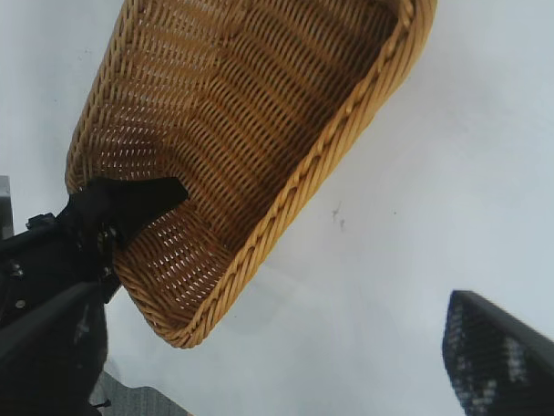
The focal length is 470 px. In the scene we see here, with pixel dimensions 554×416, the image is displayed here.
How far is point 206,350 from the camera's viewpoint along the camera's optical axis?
17.72 inches

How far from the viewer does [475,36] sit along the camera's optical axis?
0.258m

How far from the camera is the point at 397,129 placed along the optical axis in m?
0.294

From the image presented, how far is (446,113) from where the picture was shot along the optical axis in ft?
0.902

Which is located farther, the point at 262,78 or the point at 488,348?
the point at 262,78

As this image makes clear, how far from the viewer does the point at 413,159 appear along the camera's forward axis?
291 millimetres

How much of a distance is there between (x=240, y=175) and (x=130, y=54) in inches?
4.70

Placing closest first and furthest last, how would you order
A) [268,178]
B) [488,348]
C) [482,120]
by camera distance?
[488,348] < [482,120] < [268,178]

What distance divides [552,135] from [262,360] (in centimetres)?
28.4

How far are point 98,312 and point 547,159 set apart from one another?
238 millimetres

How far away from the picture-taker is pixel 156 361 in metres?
0.507

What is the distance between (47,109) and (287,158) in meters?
0.373

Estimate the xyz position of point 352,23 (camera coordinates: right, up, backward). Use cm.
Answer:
(4.9, 12.0, -29.6)

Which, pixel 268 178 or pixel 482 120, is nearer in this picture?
pixel 482 120

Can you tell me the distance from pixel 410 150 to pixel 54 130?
45.1cm

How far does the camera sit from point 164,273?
35.3cm

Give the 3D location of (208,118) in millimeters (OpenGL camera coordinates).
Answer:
(-57, 74, -378)

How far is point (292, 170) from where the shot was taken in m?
0.337

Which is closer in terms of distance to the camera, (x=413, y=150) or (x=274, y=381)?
(x=413, y=150)

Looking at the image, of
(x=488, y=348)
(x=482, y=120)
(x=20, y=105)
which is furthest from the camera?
(x=20, y=105)

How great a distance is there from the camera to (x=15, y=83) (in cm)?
59.8

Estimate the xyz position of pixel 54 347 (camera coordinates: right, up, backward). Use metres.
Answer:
(-0.045, -0.028, -0.093)
